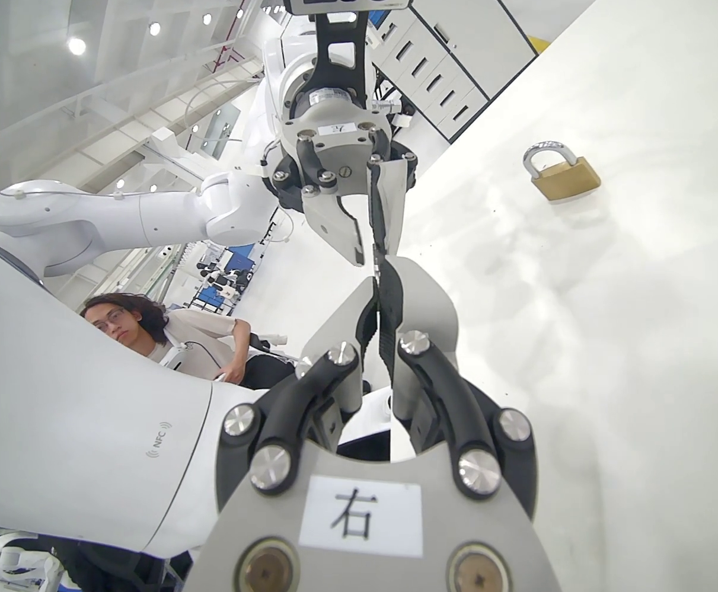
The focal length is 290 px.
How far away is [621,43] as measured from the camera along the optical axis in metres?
0.251

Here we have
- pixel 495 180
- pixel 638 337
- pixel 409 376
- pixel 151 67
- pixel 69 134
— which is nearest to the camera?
pixel 409 376

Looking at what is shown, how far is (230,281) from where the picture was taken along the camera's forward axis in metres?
4.538

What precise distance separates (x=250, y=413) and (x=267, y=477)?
0.020m

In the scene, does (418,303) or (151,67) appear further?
(151,67)

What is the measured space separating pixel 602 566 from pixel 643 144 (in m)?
0.283

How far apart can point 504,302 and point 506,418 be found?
0.206 metres

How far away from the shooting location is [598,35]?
0.929ft

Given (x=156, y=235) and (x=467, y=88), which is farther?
(x=467, y=88)

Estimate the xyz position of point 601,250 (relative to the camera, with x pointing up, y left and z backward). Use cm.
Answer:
(3.3, -17.8, -20.0)

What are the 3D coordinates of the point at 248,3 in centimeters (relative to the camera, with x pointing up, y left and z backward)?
(509.5, 192.9, -433.8)

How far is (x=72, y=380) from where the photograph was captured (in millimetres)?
300

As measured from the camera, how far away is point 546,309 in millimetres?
218

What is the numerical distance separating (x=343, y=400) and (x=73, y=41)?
15.975 ft

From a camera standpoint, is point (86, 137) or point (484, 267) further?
point (86, 137)

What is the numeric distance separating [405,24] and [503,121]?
1.762m

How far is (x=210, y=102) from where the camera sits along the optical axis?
15.568 ft

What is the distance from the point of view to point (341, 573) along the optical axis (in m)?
0.046

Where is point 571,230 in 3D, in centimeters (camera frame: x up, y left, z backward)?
(5.4, -17.6, -22.7)

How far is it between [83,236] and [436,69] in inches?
81.38

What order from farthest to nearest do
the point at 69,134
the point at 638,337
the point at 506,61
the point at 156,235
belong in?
the point at 69,134, the point at 506,61, the point at 156,235, the point at 638,337

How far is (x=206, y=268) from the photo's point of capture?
14.497 feet

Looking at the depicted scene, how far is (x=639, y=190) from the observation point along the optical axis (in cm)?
19.2
